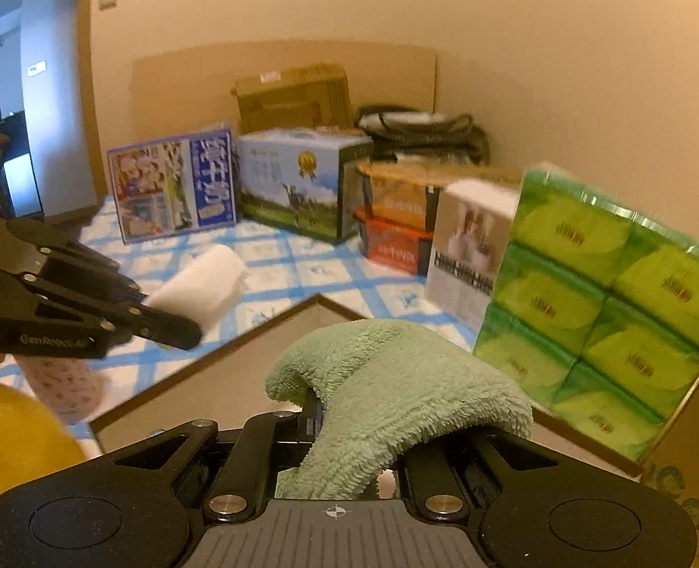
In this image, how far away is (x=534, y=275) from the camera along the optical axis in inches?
14.62

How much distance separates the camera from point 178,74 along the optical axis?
119.9cm

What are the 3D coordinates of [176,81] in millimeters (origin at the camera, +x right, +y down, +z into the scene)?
(-684, -834, 1209)

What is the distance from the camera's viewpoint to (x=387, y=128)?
1223 millimetres

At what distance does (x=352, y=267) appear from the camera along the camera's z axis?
0.655m

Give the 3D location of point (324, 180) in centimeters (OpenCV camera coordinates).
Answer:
(-4.6, -19.5, 67.7)

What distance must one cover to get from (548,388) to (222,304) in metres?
0.366

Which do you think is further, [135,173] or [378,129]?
[378,129]

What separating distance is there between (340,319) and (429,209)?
11.86 inches

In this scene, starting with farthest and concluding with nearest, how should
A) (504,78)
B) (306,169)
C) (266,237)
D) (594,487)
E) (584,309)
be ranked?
(504,78) → (266,237) → (306,169) → (584,309) → (594,487)

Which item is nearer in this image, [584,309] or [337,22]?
[584,309]

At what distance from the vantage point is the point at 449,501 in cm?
6.0

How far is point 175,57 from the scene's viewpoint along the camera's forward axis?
1168 millimetres

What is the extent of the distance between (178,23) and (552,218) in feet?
5.181

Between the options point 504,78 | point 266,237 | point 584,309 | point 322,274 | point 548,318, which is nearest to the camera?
point 584,309

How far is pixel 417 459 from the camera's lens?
0.076 metres

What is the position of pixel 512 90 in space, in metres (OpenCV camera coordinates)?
(0.569, -0.678, 1.066)

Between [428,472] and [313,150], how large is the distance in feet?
2.181

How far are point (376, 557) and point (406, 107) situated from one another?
5.676 feet

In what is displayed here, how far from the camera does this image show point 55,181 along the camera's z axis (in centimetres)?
212.7

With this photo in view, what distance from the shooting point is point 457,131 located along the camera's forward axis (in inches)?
49.14

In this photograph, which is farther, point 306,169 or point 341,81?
point 341,81

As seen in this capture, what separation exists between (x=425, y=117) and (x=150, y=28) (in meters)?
1.208
